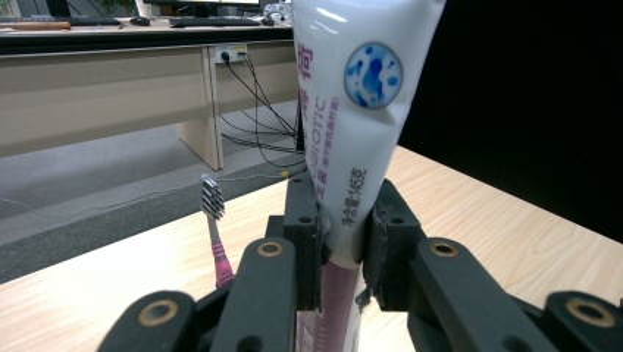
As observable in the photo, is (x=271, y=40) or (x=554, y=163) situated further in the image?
(x=271, y=40)

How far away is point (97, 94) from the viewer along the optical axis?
1.29 metres

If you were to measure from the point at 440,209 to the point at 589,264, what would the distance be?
0.642 feet

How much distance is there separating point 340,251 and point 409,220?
0.86 inches

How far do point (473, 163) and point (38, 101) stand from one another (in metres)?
1.65

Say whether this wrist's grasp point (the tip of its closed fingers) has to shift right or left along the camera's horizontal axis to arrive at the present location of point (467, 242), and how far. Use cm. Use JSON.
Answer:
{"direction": "right", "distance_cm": 20.8}

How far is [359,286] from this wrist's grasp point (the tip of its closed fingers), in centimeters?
3.2

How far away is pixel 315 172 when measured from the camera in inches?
3.24

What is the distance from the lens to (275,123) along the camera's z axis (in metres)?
2.13

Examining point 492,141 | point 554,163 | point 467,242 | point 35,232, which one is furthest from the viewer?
point 35,232

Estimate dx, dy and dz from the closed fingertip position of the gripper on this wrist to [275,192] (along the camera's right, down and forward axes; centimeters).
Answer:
(-6.8, 2.2, 41.8)

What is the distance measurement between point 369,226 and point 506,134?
117.2cm

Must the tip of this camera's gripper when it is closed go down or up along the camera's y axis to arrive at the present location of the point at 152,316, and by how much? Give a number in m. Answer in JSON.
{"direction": "down", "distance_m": 0.018}

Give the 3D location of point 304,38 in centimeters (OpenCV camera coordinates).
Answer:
(-0.1, -2.9, 6.7)

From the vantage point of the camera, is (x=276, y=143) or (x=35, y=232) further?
(x=276, y=143)

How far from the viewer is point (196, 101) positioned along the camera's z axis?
1.56 m

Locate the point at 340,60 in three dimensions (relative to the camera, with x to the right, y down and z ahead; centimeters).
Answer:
(0.6, -2.3, 6.4)

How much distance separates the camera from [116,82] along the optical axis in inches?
51.65

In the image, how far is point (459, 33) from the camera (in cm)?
107.4

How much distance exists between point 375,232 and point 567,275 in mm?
456

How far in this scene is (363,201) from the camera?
0.268 feet

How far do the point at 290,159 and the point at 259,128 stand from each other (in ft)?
1.21

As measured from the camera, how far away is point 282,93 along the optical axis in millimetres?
1826

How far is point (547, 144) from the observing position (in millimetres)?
978

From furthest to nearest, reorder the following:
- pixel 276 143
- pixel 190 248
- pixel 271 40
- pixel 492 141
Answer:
pixel 276 143, pixel 271 40, pixel 492 141, pixel 190 248

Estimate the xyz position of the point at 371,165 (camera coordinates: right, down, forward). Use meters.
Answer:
(0.014, -0.003, 0.075)
